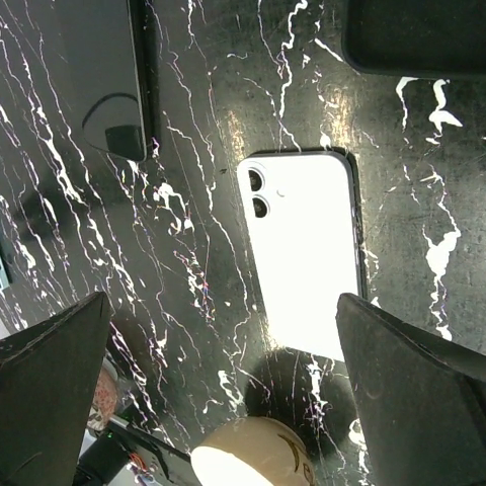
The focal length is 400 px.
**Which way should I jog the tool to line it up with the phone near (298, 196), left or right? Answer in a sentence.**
Relative to the gripper, the phone near (298, 196) is on the right.

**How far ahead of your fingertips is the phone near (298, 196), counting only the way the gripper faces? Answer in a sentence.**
In the gripper's forward direction, the gap from the tips to the phone near (298, 196) measures 8.7 cm.

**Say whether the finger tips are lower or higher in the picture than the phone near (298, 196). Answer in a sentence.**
In the picture, the finger tips appear lower than the phone near (298, 196).

